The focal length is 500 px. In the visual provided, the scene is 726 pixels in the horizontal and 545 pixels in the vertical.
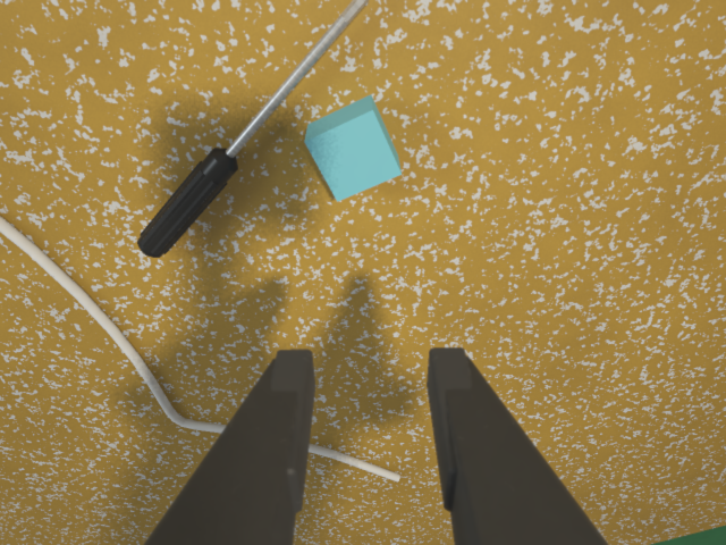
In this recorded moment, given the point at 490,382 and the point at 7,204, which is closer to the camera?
the point at 7,204

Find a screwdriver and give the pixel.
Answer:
(226, 159)

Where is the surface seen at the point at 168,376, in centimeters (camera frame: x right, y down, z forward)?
(-9.8, 5.2, 25.0)

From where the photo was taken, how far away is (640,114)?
0.577ft

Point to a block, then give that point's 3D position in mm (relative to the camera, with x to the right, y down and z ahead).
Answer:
(353, 149), at (-3, -41, 164)

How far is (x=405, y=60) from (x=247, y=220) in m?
0.09

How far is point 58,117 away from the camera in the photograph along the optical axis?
0.17 m

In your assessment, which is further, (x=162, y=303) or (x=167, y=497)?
(x=167, y=497)

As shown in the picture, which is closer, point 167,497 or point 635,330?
point 635,330

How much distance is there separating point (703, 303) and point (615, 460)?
0.12 m

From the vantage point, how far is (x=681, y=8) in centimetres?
15.6

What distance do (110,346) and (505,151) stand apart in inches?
7.83

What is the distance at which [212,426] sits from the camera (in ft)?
0.89

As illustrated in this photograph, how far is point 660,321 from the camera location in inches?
9.25

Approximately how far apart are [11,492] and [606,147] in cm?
38.1

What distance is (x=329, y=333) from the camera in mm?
235

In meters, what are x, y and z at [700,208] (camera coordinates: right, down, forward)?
(0.136, -0.026, 0.199)

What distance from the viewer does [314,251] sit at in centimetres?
20.8

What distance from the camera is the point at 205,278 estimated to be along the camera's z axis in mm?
215
